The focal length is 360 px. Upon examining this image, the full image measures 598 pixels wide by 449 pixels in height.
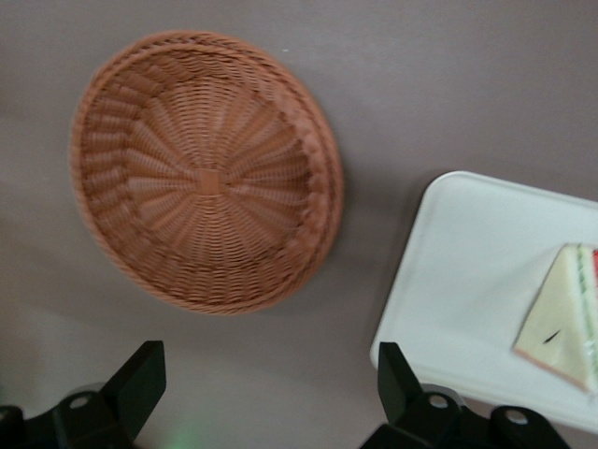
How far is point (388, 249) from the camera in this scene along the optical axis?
417 millimetres

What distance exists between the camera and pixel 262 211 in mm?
412

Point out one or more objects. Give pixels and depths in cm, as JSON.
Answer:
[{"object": "reddish-brown wicker basket", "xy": [206, 169], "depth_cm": 40.5}]

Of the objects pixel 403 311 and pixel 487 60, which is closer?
pixel 487 60

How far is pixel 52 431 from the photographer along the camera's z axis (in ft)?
0.314

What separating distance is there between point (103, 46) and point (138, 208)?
0.180 metres

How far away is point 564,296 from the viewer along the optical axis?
362mm

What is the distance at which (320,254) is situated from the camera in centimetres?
37.2

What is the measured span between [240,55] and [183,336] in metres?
0.372

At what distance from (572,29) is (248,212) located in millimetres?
355

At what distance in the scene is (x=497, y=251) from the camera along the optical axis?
1.301 feet

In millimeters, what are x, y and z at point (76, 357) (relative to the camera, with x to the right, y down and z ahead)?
(-344, 196, 549)

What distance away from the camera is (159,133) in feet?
1.321

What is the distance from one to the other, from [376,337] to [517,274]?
17.8cm

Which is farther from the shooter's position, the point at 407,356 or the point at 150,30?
the point at 407,356

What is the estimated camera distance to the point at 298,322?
18.38 inches

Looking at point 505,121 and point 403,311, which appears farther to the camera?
point 403,311

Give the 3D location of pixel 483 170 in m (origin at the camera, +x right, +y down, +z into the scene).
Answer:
(0.188, -0.061, 0.373)
